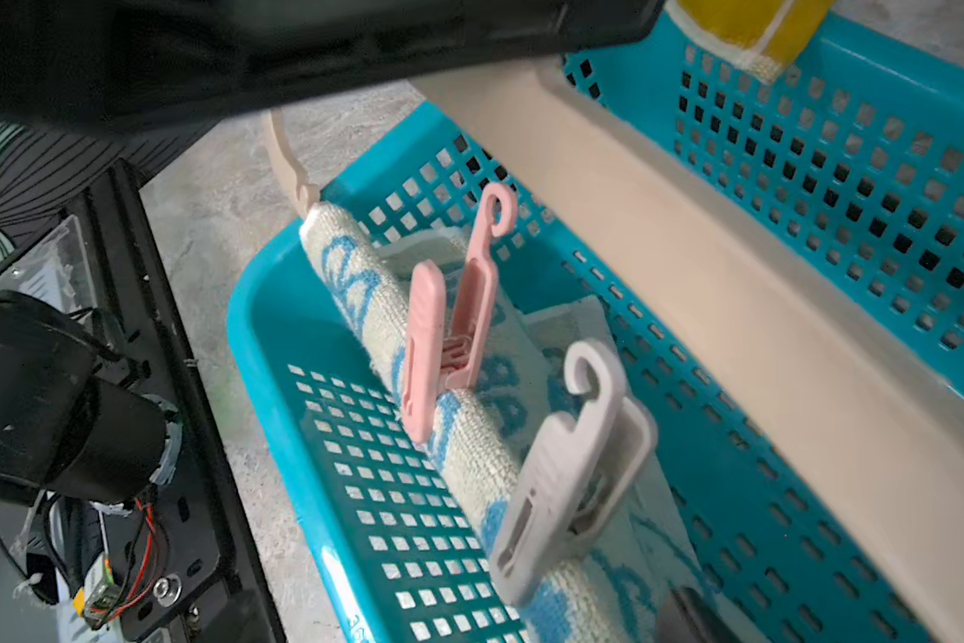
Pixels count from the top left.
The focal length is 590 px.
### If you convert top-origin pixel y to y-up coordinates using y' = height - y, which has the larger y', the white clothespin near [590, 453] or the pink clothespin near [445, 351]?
the pink clothespin

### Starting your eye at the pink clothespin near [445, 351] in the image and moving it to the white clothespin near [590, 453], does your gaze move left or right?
right

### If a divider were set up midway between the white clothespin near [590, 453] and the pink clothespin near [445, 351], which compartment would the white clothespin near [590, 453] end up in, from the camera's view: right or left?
right

